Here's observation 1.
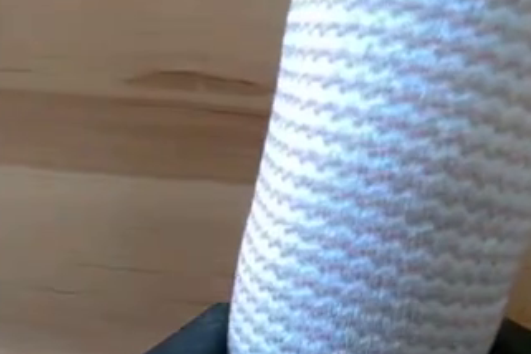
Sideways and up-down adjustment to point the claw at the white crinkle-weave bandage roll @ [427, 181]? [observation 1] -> Right: 0.6 cm, up: 3.6 cm
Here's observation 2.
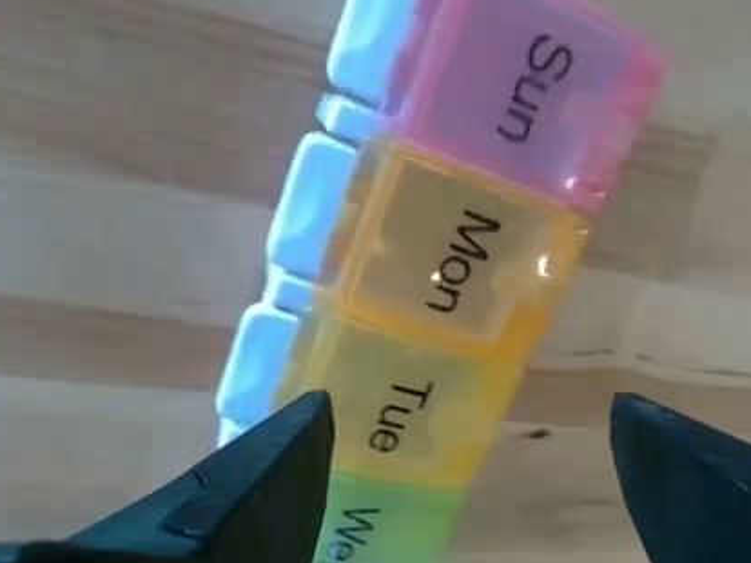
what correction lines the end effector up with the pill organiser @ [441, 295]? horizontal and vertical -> Left: 0.8 cm, up: 2.3 cm
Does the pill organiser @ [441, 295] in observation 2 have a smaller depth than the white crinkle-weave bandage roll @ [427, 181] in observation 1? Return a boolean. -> False
